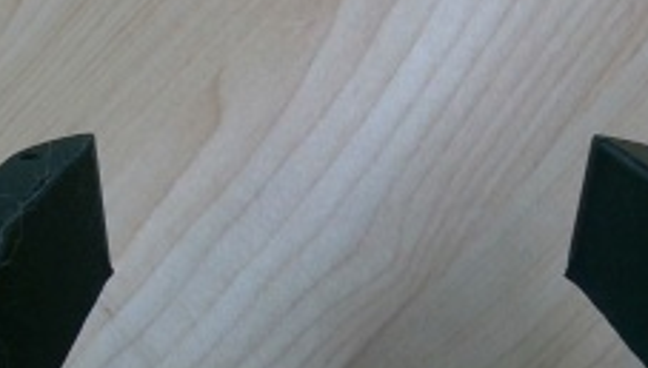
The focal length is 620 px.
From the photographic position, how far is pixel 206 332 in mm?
148

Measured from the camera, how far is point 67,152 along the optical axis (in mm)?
92

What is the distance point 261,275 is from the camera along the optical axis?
0.150 metres

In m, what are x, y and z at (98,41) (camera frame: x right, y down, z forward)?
(-0.072, -0.045, 0.195)

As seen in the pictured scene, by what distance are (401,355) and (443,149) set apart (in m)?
0.049

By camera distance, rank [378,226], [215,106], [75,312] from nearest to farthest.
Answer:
[75,312], [378,226], [215,106]

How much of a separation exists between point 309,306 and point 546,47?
3.31 inches

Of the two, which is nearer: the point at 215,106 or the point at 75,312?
the point at 75,312

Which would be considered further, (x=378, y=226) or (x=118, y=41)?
(x=118, y=41)

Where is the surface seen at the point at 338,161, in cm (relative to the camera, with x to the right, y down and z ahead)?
(0.3, -0.6, 15.5)

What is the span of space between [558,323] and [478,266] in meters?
0.020

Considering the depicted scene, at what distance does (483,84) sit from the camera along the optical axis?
0.152 metres

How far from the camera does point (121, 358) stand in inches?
5.99

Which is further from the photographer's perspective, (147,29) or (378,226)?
(147,29)

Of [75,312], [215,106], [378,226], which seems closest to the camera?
[75,312]

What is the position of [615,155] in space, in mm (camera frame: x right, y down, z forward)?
(43, -4, 93)

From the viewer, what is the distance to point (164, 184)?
0.167 metres

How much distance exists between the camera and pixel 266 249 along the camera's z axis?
152 mm

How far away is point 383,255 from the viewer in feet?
0.470

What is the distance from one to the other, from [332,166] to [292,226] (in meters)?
0.018

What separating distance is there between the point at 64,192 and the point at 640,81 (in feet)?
0.406

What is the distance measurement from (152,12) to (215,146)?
0.056 metres

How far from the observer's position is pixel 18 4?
213 mm
